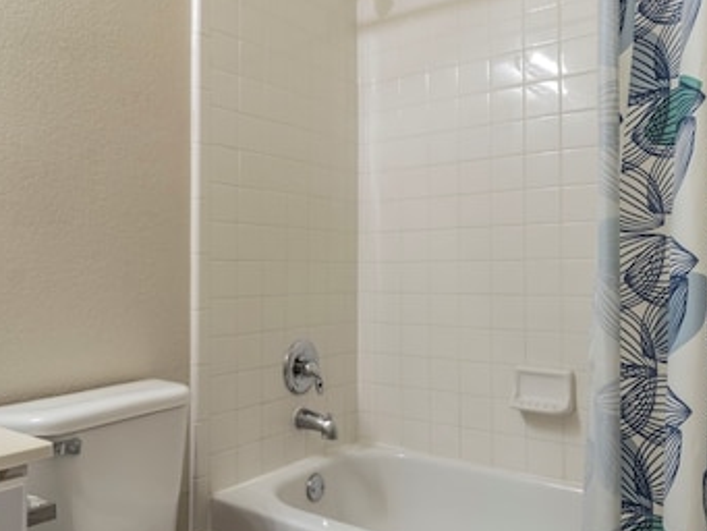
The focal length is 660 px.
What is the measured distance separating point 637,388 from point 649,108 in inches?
18.1

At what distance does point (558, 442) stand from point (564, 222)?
2.04 ft

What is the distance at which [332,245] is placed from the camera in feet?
7.12

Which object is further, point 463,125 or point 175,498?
point 463,125

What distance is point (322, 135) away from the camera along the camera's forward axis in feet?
7.03

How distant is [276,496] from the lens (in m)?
1.74

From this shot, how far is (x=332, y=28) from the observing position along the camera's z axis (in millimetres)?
2216

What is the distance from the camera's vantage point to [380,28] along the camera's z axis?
228cm

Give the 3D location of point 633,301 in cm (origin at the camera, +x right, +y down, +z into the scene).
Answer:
(46, 6, 113)

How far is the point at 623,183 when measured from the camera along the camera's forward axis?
3.78 ft

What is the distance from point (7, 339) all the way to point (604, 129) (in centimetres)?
119

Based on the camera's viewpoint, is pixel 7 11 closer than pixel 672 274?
No

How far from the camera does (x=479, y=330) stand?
2036mm

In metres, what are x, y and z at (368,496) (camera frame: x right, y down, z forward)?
(0.04, 0.74, 2.07)

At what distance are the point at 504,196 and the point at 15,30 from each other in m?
1.35

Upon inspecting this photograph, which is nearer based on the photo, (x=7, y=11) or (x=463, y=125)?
(x=7, y=11)

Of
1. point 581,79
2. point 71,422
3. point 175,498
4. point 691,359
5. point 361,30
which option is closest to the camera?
point 691,359

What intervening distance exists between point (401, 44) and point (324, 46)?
257 millimetres

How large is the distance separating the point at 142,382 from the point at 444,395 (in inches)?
39.1

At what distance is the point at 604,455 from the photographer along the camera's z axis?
3.54 feet

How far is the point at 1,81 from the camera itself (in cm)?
131

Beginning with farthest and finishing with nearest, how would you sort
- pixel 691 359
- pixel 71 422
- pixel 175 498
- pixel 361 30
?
pixel 361 30, pixel 175 498, pixel 71 422, pixel 691 359

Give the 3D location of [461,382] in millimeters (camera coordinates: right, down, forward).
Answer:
(331, 368, 2064)
